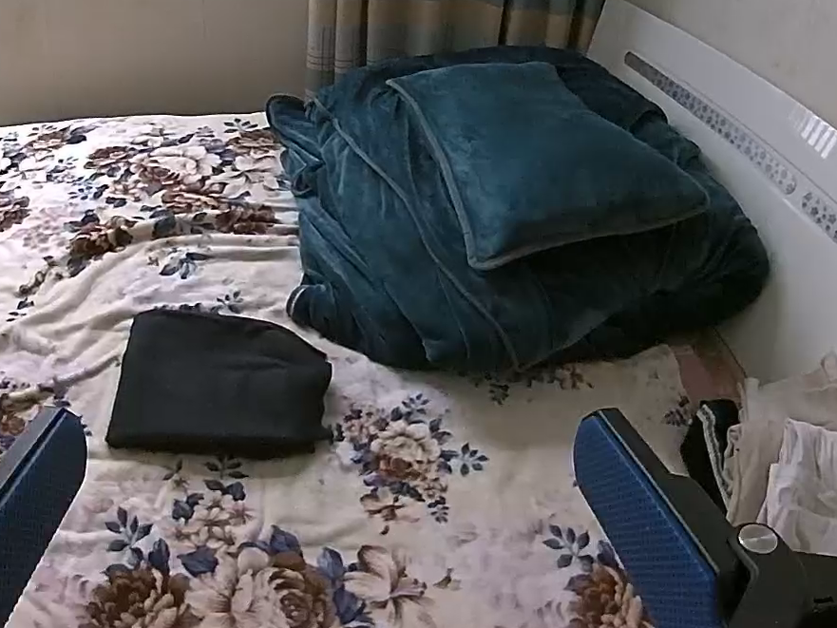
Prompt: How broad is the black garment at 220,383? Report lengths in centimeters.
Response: 30.9 centimeters

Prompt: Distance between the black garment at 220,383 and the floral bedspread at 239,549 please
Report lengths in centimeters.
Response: 25.1 centimeters

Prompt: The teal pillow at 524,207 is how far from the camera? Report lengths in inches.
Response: 31.8 inches

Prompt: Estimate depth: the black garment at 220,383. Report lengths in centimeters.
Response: 81.5 centimeters

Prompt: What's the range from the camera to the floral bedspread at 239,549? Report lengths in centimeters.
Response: 64.0 centimeters

